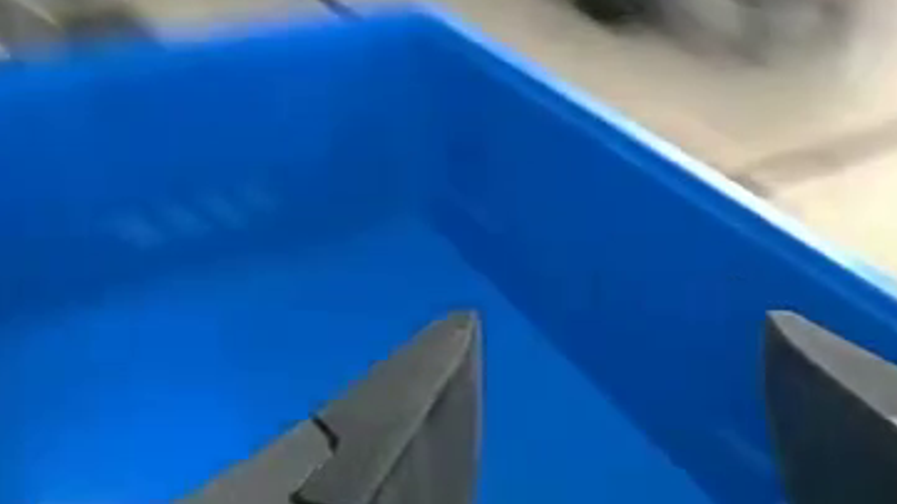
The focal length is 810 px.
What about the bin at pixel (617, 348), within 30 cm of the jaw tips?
no
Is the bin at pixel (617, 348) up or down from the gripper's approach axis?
down
